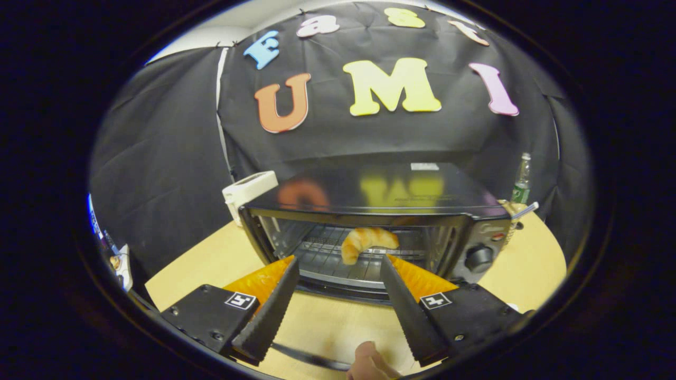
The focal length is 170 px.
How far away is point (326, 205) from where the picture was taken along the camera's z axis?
18.4cm

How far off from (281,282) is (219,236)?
0.51 m

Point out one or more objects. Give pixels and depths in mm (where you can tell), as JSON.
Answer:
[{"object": "wooden table", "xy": [206, 264], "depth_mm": 314}, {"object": "electric oven", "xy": [369, 211], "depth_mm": 157}, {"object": "green bottle", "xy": [522, 182]}, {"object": "round knob", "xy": [478, 258]}, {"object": "croissant", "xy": [368, 241]}, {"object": "small pale label", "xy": [424, 167]}]

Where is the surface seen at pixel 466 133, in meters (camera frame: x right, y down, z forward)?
(0.473, -0.255, 0.464)

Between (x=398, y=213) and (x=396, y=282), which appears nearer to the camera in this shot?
(x=396, y=282)

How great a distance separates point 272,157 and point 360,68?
1.992 feet

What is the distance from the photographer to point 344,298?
21.3 centimetres

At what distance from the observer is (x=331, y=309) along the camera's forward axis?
0.690 ft

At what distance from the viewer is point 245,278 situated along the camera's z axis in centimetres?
9.2

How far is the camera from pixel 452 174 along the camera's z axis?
23.5 centimetres

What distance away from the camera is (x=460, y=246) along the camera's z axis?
0.446ft

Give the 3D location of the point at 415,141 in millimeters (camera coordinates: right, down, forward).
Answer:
(279, -216, 552)

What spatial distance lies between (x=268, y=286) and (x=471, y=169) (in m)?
0.71

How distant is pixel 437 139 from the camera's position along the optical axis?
52.0 centimetres

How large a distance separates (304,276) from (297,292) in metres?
0.05

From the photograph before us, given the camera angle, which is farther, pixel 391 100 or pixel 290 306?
pixel 391 100

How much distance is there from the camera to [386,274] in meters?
0.12
